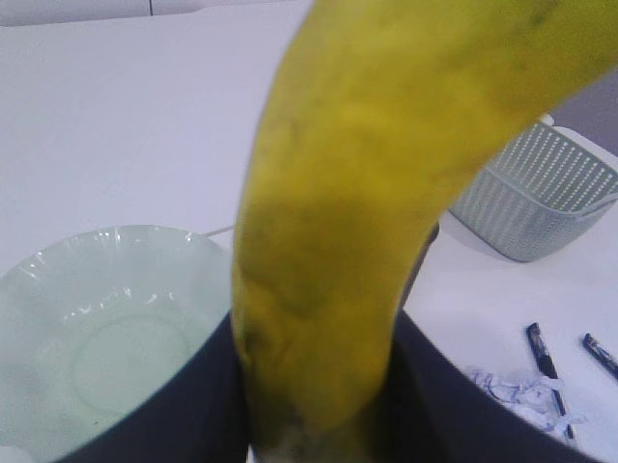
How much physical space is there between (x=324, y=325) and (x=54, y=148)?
1.970 feet

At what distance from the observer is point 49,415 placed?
1.141ft

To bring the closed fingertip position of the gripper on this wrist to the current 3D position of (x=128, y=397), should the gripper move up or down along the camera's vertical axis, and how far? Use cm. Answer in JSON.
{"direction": "down", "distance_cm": 11.0}

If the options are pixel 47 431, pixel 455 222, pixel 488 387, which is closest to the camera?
pixel 47 431

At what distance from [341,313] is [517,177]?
636 mm

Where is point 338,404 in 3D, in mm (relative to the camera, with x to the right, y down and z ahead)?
(5, 34, 85)

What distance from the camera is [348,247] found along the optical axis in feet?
0.236

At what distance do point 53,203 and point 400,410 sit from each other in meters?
0.513

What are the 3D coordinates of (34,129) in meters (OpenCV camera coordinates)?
(-0.346, -0.108, 0.602)

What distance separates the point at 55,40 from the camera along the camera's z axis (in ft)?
2.544

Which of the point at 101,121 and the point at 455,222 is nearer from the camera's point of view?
the point at 455,222

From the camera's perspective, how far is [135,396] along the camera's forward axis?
373 mm

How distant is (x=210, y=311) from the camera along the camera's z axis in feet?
1.416

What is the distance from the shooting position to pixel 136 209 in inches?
20.70

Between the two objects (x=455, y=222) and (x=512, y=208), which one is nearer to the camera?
(x=512, y=208)

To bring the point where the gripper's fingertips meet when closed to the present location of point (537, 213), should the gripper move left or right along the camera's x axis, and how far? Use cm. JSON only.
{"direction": "right", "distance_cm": 22.9}

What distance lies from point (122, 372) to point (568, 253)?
50.1 centimetres

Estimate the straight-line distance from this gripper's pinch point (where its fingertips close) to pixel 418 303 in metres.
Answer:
0.383

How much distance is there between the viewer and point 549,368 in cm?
43.7

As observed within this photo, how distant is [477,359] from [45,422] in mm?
359

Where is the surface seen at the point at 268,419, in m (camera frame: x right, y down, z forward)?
(-0.008, 0.038, 0.090)

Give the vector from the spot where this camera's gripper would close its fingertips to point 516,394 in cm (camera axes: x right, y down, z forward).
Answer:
(16.0, 10.8, 25.5)

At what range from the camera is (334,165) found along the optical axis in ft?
0.222

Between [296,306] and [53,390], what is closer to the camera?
[296,306]

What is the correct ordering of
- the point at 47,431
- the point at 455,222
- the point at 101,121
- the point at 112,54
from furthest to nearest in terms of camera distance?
1. the point at 112,54
2. the point at 101,121
3. the point at 455,222
4. the point at 47,431

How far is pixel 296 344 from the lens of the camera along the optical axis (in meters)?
0.080

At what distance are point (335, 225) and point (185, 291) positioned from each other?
38.9 cm
